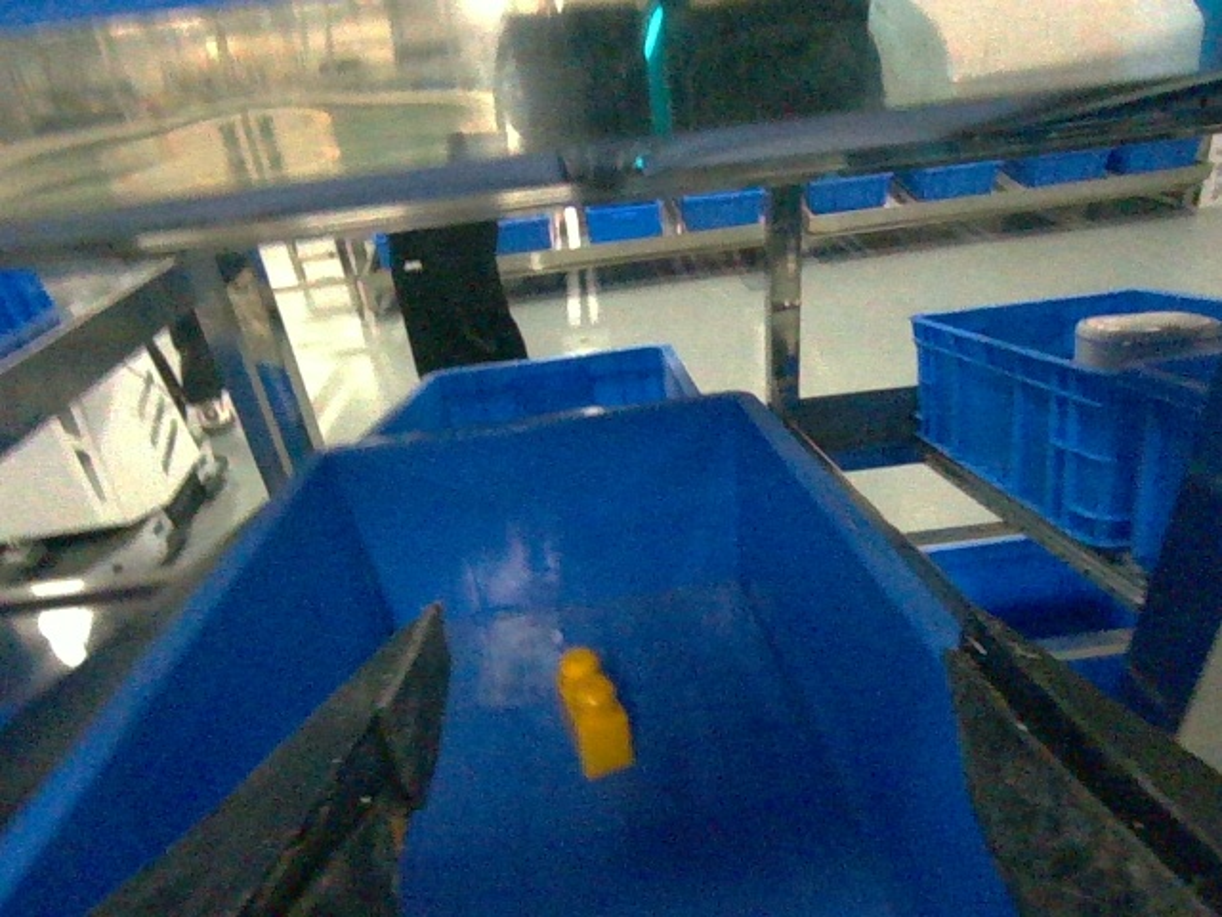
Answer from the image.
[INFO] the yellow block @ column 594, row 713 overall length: 8 centimeters
